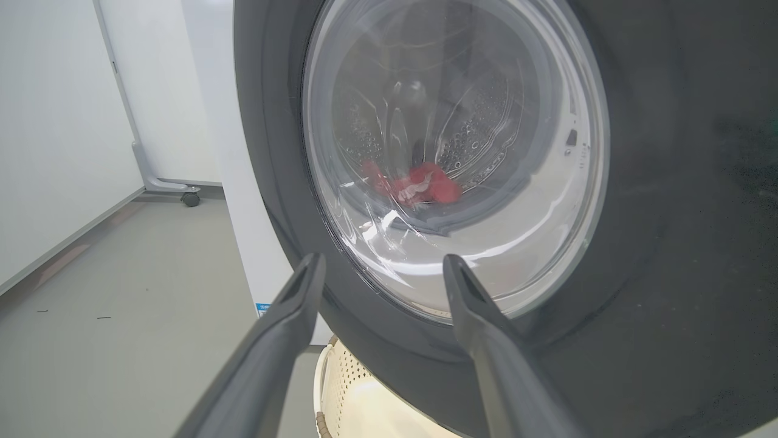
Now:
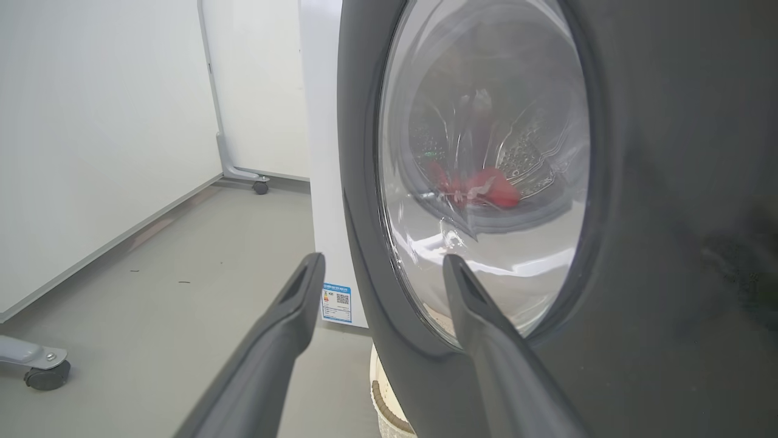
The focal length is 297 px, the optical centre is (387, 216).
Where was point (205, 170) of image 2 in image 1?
[122, 184]
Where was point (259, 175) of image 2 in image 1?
[187, 185]
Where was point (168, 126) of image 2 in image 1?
[67, 139]
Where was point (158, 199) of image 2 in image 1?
[65, 224]
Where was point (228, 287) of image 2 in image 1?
[156, 316]
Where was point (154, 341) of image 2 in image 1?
[68, 392]
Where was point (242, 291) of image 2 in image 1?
[173, 318]
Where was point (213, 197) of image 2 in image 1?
[136, 214]
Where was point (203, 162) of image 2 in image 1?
[119, 176]
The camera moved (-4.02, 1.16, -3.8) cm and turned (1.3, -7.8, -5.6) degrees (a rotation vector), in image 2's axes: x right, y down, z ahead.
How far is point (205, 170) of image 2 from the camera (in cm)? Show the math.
Match in image 1: (122, 184)
Lens distortion: too large to triangulate
Depth by eye: about 103.9 cm
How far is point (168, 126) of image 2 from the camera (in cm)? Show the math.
Match in image 1: (67, 139)
Lens distortion: too large to triangulate
Depth by eye: about 84.5 cm
